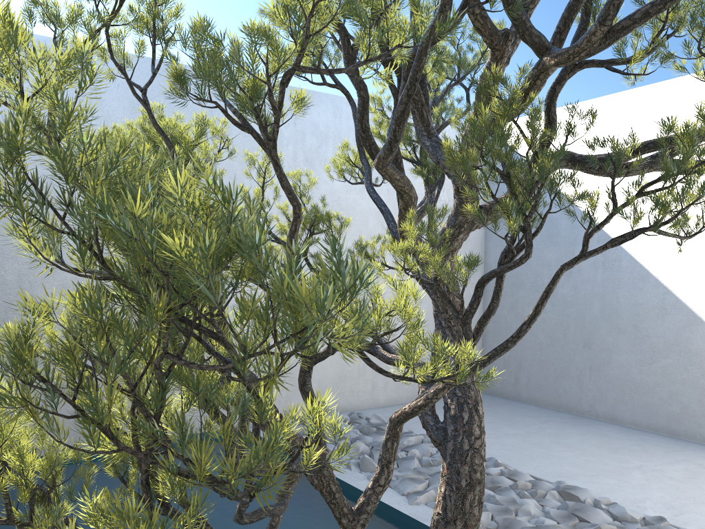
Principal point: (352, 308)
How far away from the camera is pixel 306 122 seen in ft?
16.6

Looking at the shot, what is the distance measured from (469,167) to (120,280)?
935 mm

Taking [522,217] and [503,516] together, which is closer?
[522,217]

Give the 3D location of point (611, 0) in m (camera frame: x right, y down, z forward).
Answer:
(0.51, -0.61, 1.21)

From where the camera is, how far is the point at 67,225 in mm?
611

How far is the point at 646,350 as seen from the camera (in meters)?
4.89

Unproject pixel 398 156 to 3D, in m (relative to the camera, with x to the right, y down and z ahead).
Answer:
(0.14, -0.46, 1.83)

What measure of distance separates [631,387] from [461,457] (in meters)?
3.50

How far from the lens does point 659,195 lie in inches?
57.5

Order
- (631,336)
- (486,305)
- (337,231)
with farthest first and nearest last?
(486,305), (631,336), (337,231)

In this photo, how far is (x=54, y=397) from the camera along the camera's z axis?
2.00 ft

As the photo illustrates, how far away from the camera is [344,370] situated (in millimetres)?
5412

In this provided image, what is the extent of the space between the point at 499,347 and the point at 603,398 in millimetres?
4077

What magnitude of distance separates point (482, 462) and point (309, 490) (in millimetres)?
1777

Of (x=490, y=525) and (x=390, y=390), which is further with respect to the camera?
(x=390, y=390)

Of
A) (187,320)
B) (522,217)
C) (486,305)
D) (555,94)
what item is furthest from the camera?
(486,305)

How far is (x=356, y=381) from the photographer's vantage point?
550cm

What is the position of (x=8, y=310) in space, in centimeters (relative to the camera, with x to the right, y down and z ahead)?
(-221, 1, 392)

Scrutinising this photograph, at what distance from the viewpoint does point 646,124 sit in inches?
190

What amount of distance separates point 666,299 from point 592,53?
3.96 metres

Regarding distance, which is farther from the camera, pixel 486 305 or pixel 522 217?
pixel 486 305

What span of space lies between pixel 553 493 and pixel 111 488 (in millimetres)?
2567

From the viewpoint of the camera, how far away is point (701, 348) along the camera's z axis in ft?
14.9
